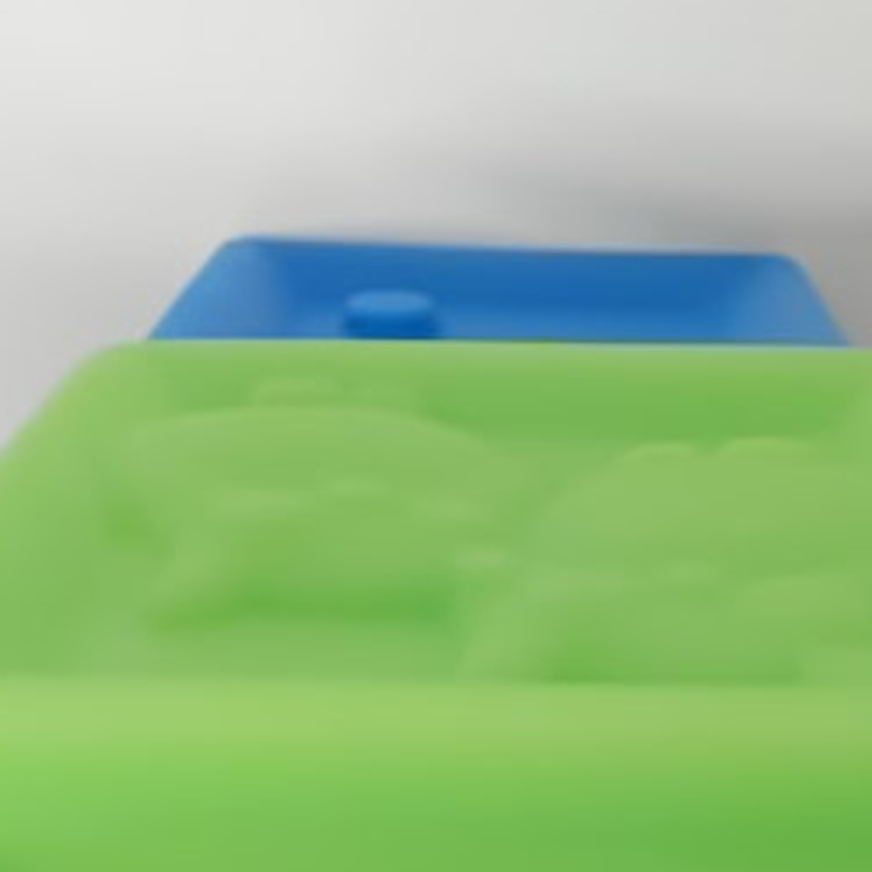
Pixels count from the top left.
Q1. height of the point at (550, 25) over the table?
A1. About 0 mm

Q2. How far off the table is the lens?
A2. About 160 mm

